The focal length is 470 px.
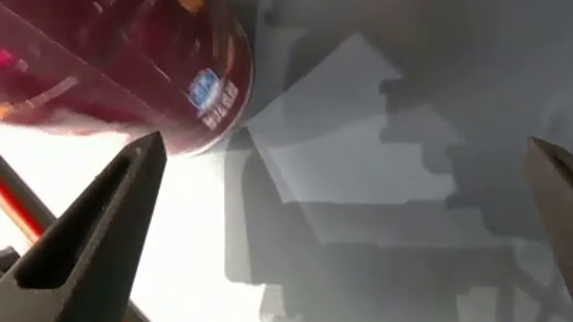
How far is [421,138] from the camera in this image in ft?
0.591

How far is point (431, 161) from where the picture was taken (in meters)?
0.179

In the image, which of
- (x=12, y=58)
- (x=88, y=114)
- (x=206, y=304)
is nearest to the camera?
(x=12, y=58)

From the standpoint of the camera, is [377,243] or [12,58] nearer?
[12,58]

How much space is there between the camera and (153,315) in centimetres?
17.3

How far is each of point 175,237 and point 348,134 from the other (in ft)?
0.251

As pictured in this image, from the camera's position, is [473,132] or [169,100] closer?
[169,100]

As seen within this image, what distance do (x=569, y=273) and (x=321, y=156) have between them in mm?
100

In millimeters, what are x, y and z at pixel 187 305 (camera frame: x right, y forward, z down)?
(-36, 173, 53)

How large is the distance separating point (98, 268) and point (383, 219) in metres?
0.116

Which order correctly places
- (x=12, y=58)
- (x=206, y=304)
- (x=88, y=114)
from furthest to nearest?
(x=206, y=304) > (x=88, y=114) > (x=12, y=58)

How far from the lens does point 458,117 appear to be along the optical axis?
0.594ft

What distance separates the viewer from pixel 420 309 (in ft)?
0.562

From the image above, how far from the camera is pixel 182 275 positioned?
0.174 m

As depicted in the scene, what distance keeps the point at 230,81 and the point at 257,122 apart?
0.117 ft

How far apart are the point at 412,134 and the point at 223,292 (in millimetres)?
94

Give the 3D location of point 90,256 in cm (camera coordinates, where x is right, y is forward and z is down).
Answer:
(-3.4, 8.2, 1.6)

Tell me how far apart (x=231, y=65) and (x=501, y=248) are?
121 mm

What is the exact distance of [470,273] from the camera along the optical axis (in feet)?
0.568

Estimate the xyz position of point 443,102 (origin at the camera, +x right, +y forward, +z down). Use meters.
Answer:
(0.062, 0.182, -0.023)

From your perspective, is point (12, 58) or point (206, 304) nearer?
point (12, 58)

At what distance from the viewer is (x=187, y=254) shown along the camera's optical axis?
0.176 m

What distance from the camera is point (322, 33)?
0.186m
